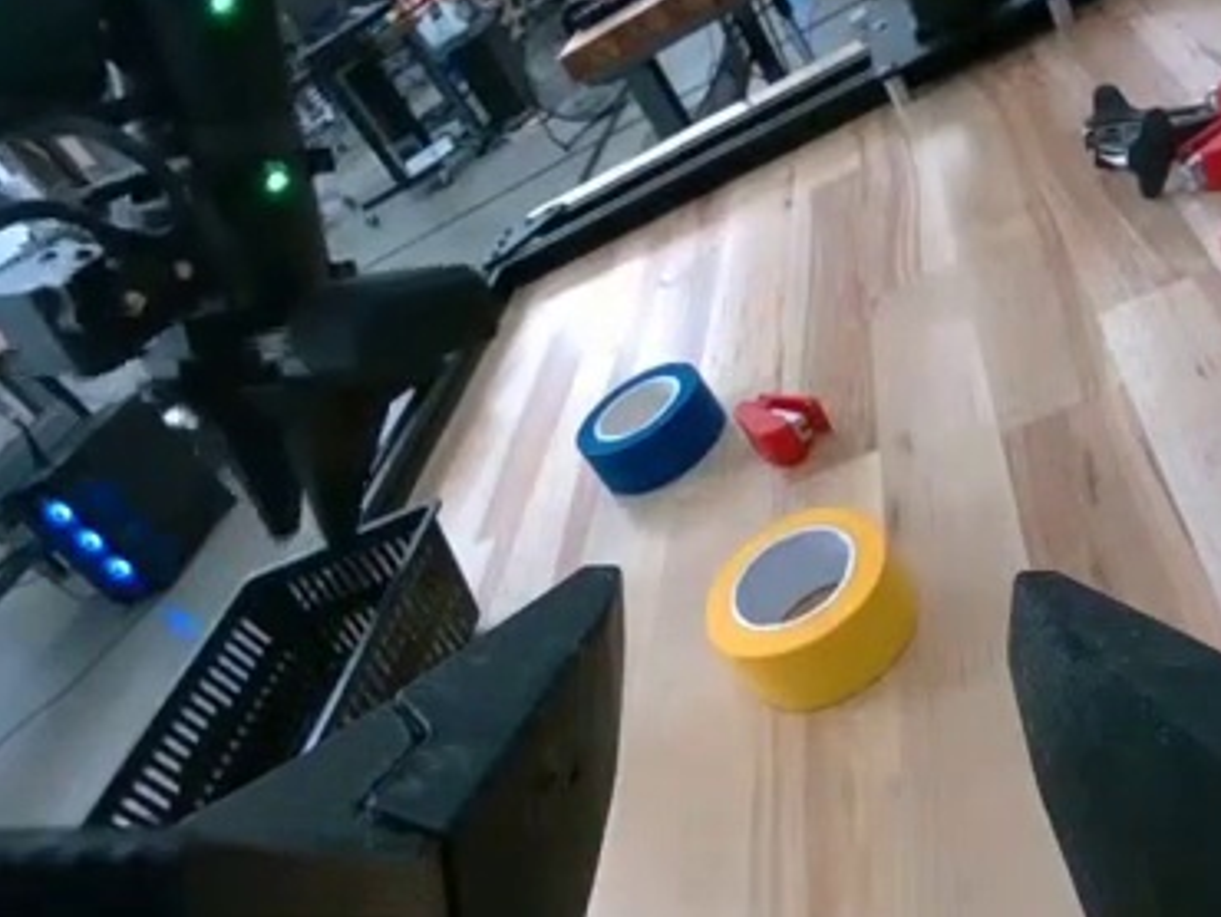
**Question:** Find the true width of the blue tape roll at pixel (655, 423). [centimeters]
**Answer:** 5.6 centimeters

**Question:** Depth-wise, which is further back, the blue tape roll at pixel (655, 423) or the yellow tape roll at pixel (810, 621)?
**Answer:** The blue tape roll

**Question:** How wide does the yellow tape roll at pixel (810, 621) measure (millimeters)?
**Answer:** 57 millimeters

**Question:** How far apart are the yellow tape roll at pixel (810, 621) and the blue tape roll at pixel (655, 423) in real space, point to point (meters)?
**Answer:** 0.167 meters

